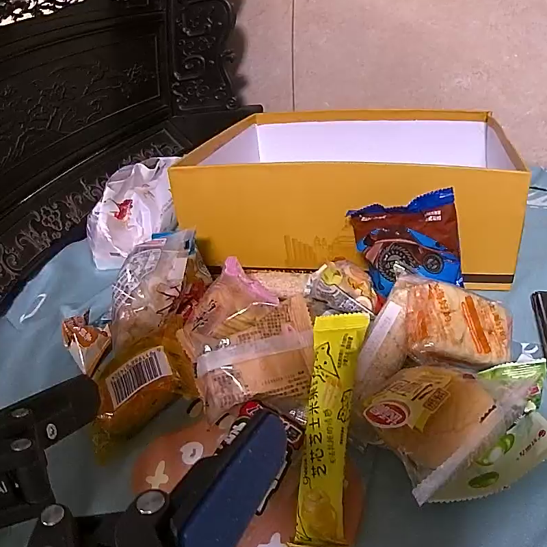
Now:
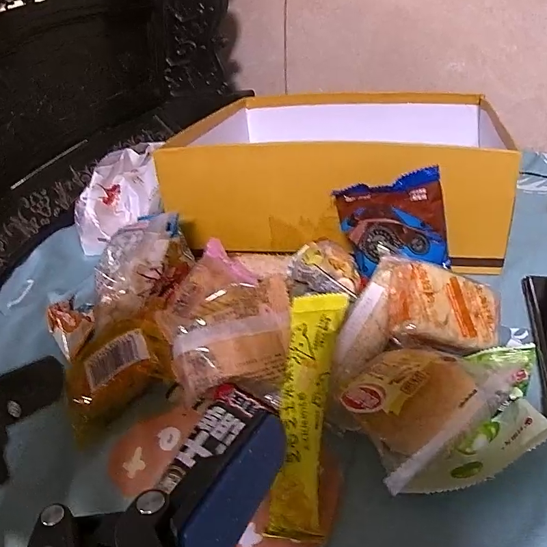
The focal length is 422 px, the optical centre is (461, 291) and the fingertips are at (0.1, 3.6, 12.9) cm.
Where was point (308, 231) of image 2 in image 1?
[323, 249]
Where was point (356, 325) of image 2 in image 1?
[375, 343]
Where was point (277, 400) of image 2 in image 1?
[302, 416]
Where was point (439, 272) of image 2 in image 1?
[454, 291]
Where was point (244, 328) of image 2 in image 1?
[268, 347]
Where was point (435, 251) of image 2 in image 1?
[449, 270]
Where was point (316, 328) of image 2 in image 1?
[340, 347]
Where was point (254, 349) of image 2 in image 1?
[278, 368]
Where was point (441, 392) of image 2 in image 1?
[461, 408]
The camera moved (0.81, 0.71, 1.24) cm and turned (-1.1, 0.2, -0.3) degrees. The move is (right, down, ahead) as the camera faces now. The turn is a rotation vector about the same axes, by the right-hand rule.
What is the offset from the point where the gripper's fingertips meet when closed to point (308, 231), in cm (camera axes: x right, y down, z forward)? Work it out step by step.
Same point in image 1: (323, 249)
Lens distortion: too large to triangulate
Estimated depth ~ 34.3 cm
Right of the camera ~ -13.1 cm
Down from the camera ~ -5.2 cm
From the fingertips = (right, down, depth) - fingertips = (-13.1, -5.2, 34.3) - (0.1, 3.6, 12.9) = (-13.2, -8.8, 21.4) cm
Is that point where the fingertips would close? no
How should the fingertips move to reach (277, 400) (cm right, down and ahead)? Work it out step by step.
Same point in image 1: (302, 416)
Lens distortion: too large to triangulate
Estimated depth ~ 22.1 cm
Right of the camera ~ -10.6 cm
Down from the camera ~ 6.3 cm
From the fingertips = (right, down, depth) - fingertips = (-10.6, 6.3, 22.1) - (0.1, 3.6, 12.9) = (-10.7, 2.7, 9.2) cm
Is that point where the fingertips would close? no
